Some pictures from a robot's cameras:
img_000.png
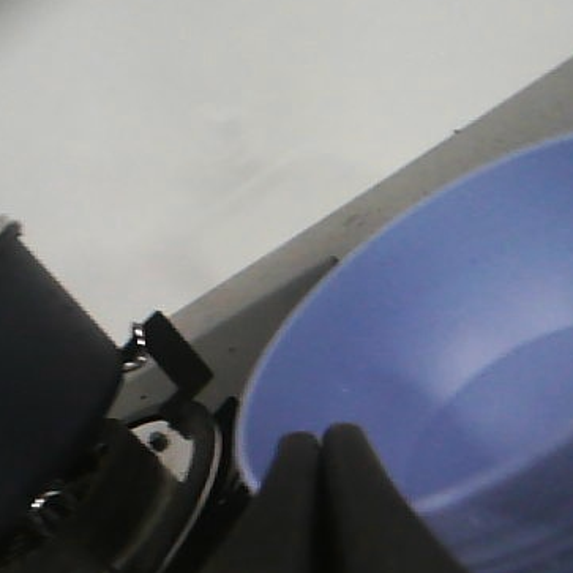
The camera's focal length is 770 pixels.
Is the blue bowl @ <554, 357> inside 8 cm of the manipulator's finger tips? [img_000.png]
no
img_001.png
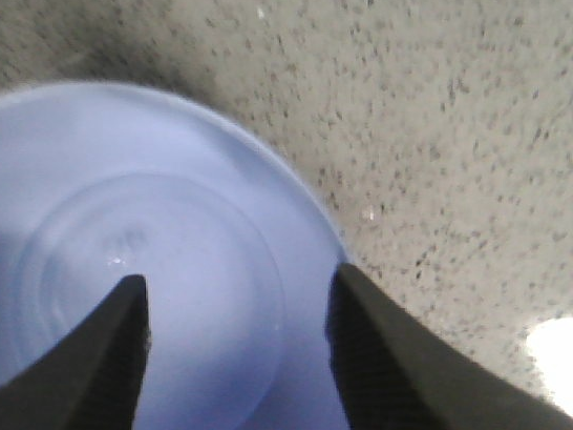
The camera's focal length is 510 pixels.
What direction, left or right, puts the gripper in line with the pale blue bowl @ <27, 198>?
left
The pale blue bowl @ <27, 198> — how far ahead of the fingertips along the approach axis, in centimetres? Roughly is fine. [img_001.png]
7 cm
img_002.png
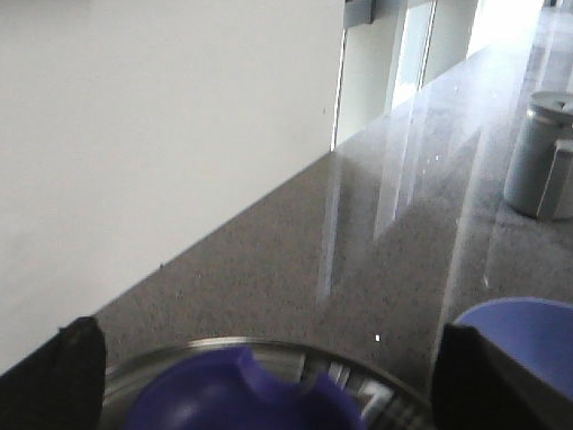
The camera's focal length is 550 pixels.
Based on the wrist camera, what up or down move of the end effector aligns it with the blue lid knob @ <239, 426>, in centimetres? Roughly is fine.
7 cm down
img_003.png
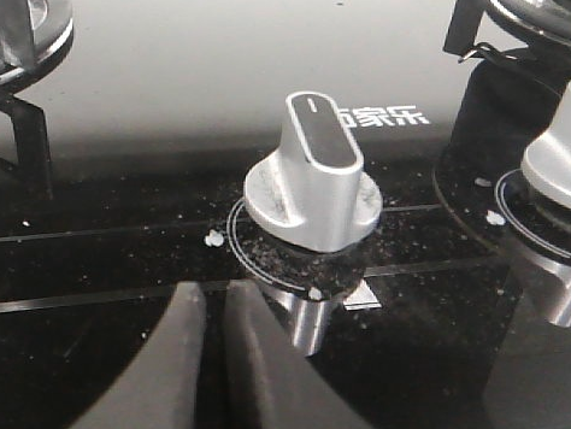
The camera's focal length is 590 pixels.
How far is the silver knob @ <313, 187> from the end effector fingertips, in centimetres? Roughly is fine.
6 cm
